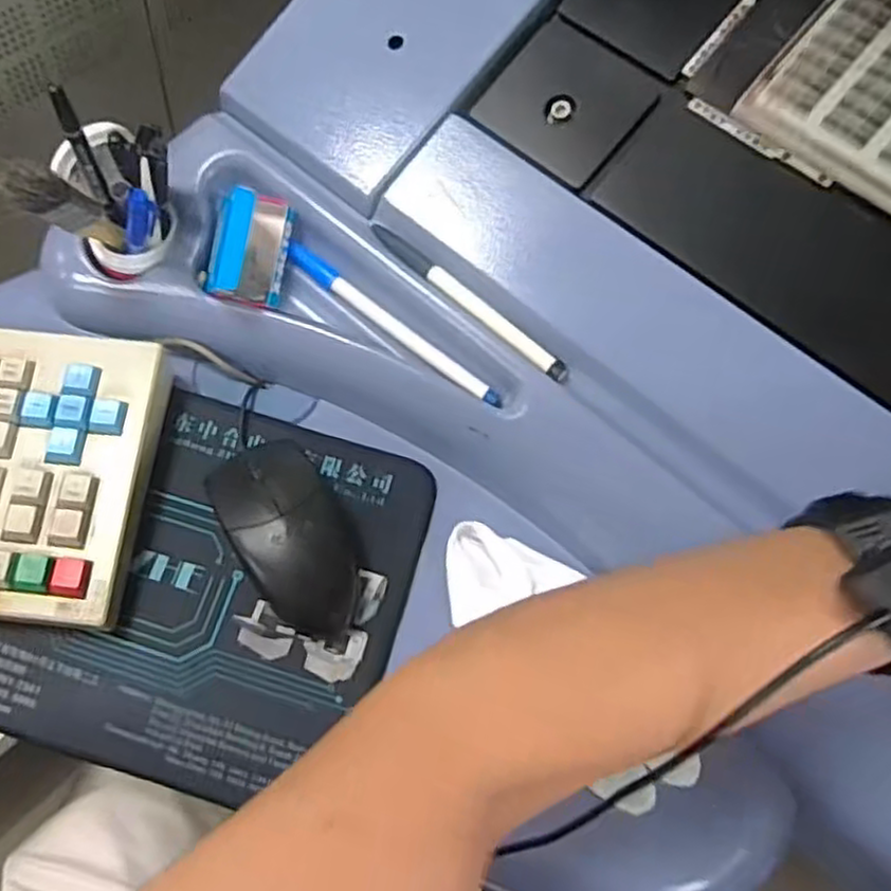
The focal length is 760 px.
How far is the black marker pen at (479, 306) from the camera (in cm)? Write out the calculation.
Opposite edges: (372, 226), (566, 378)
Real size across the view ≈ 13.3 cm
Apparent size = √((566 - 372)² + (378 - 226)²) = 246 px
Distance from the camera = focal length · real size / apparent size = 760 · 13.3 / 246 = 41.1 cm
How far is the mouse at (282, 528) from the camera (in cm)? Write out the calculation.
Opposite edges: (241, 451), (349, 629)
Real size across the view ≈ 11.1 cm
Apparent size = √((349 - 241)² + (629 - 451)²) = 208 px
Distance from the camera = focal length · real size / apparent size = 760 · 11.1 / 208 = 40.6 cm
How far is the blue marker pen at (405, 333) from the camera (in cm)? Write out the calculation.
Opposite edges: (287, 248), (499, 408)
Real size across the view ≈ 14.8 cm
Apparent size = √((499 - 287)² + (408 - 248)²) = 266 px
Distance from the camera = focal length · real size / apparent size = 760 · 14.8 / 266 = 42.3 cm
